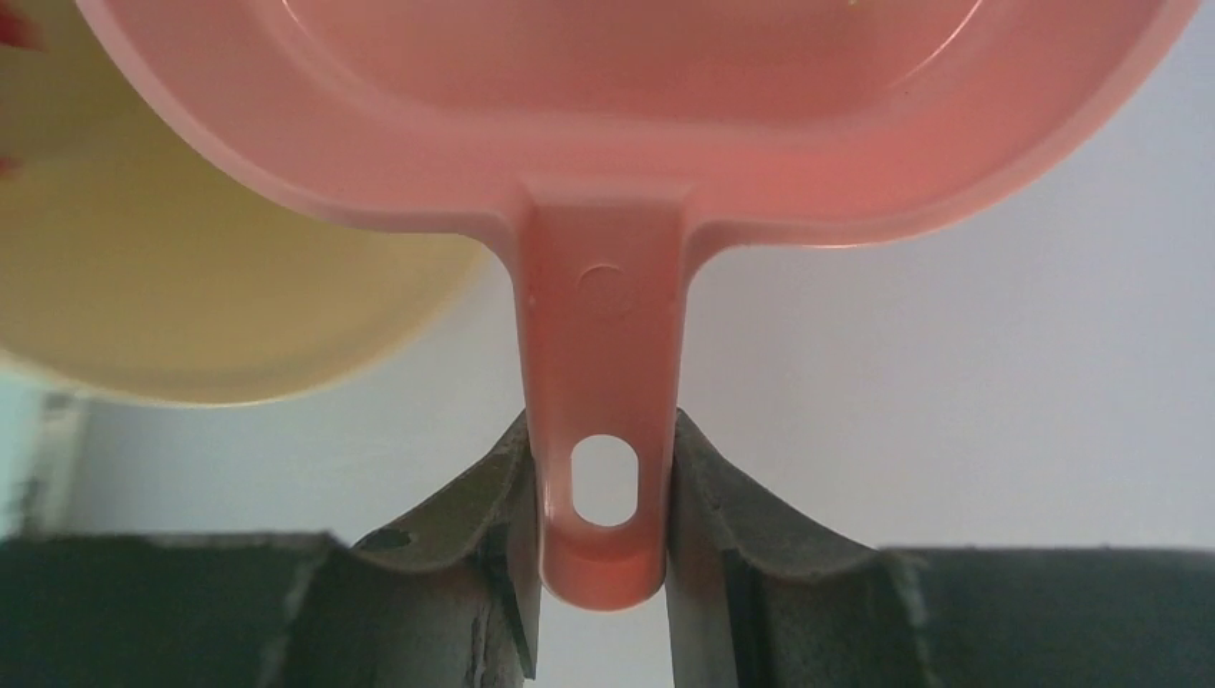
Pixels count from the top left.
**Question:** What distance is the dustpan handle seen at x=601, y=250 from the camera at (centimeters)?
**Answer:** roughly 9.4 centimeters

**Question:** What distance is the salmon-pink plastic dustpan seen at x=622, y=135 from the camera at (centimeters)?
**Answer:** roughly 10.5 centimeters

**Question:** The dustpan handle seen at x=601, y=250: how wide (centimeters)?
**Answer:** roughly 2.5 centimeters

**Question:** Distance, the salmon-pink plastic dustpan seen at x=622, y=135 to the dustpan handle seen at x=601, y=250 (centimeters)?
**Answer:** roughly 2.4 centimeters

